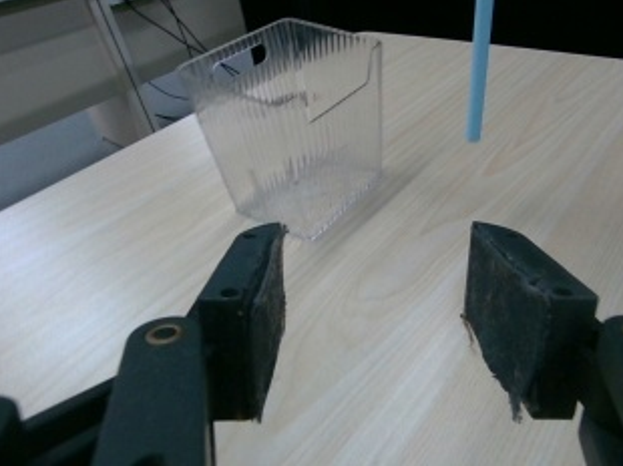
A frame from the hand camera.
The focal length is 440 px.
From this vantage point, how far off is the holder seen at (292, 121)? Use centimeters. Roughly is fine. 25
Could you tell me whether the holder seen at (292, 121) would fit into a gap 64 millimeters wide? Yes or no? No.
